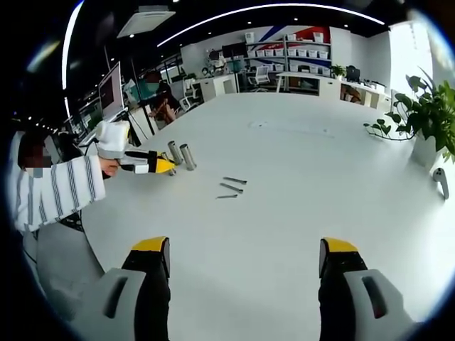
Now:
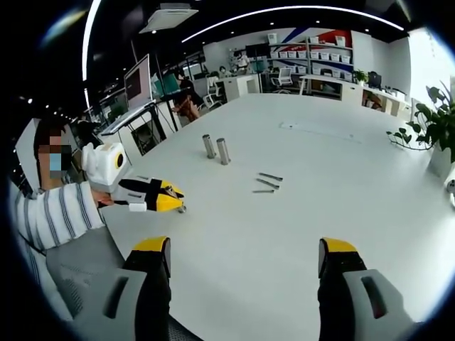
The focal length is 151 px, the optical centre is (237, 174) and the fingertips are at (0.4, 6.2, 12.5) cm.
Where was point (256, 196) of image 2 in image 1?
[219, 202]
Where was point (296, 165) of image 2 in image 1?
[264, 165]
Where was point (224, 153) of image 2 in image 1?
[188, 158]
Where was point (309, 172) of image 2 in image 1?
[277, 173]
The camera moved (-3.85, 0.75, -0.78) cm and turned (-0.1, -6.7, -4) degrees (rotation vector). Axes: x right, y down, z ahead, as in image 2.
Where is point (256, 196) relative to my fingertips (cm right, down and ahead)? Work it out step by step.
In image 1: (219, 202)
Lens distortion: small
With the camera's turn undone = (219, 202) rotated by (0.1, 6.7, 4) degrees = (235, 201)
Parallax in x = 235 - 256 = -21 px
Pixels from centre = 235 - 237 = -2 px
Depth = (focal length × move right - pixels from centre × move ahead) / parallax = (151 × (-3.85) - (-2) × (-0.78)) / (-21) = (-581.35 - 1.56) / (-21) = -582.91 / (-21) = 27.8 cm
Right of the camera = (x - centre x) × depth / focal length = (256 - 237) × 27.8 / 151 = 3.5 cm
Down from the camera = (y - centre y) × depth / focal length = (196 - 174) × 27.8 / 151 = 4.1 cm
Offset = (right, down, depth) - fingertips = (3.5, 4.1, 27.8) - (0.4, 6.2, 12.5) = (3.1, -2.1, 15.3) cm
Is that point where the fingertips would close? no
